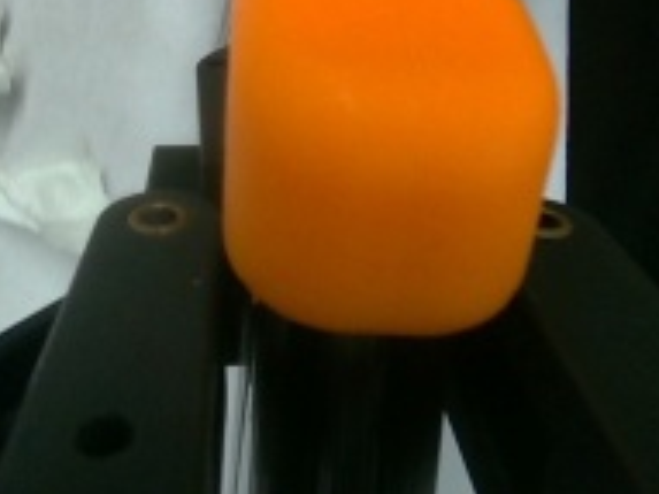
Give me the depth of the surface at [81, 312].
69 millimeters
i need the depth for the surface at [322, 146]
64 millimeters
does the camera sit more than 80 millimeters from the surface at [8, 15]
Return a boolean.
true
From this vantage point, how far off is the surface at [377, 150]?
63 millimeters
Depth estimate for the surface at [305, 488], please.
83 millimeters
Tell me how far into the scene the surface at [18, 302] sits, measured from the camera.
180 millimeters
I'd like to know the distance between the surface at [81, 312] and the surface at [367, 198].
29 millimeters
